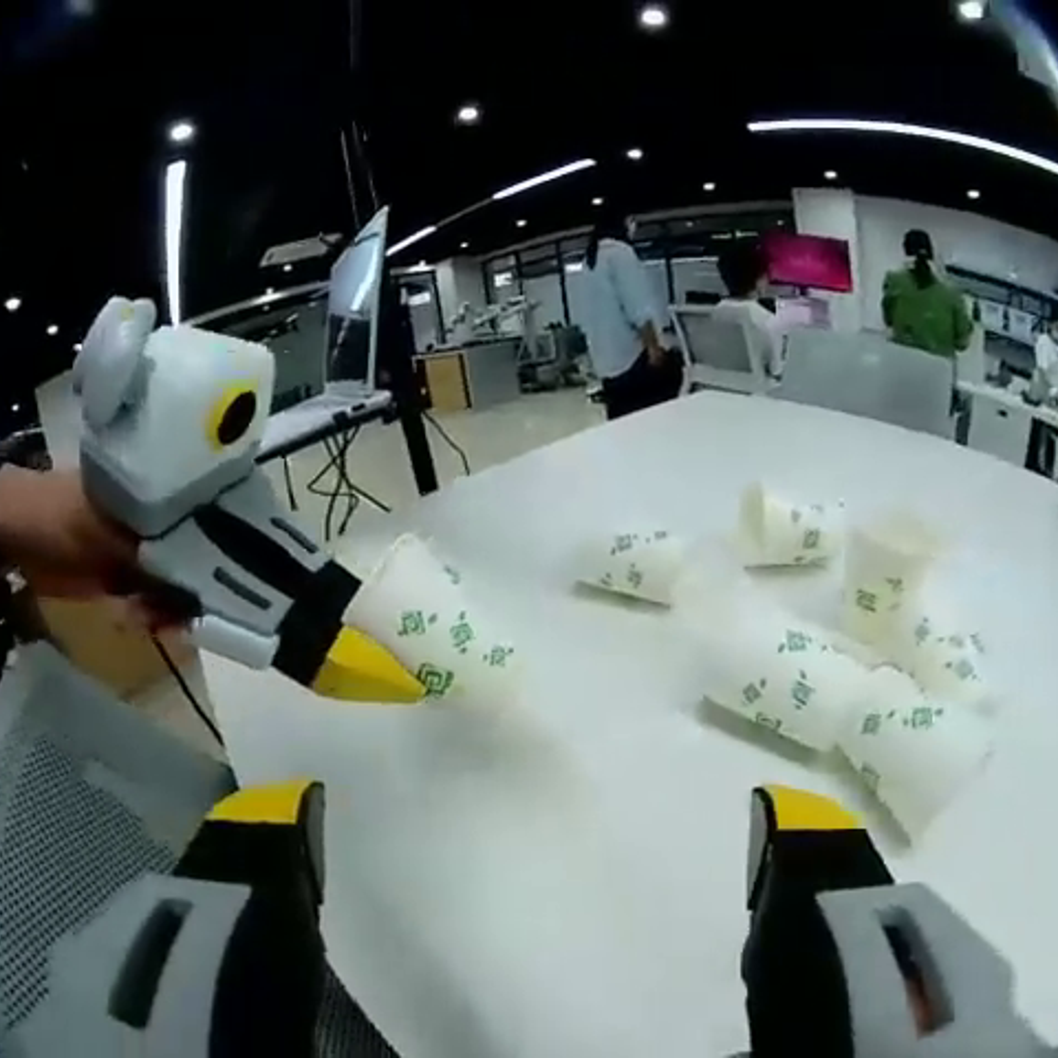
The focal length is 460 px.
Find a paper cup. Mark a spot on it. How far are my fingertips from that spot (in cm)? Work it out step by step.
Where the fingertips would meet: pixel (570, 753), depth ~ 12.8 cm
Paper cup: pixel (411, 607), depth ~ 18.8 cm
Forward = object depth - fingertip depth = 18.8 - 12.8 = 6.0 cm
Right of the fingertips ~ -6.2 cm
Down from the fingertips ~ -3.8 cm
Straight-line distance = sqrt(forward**2 + right**2 + down**2) = sqrt(6.0**2 + (-6.2)**2 + (-3.8)**2) = 9.4 cm
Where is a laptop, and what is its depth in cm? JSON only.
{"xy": [358, 276], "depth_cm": 50.7}
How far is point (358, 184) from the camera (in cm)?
49.1
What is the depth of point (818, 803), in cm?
7.8
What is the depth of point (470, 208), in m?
3.912
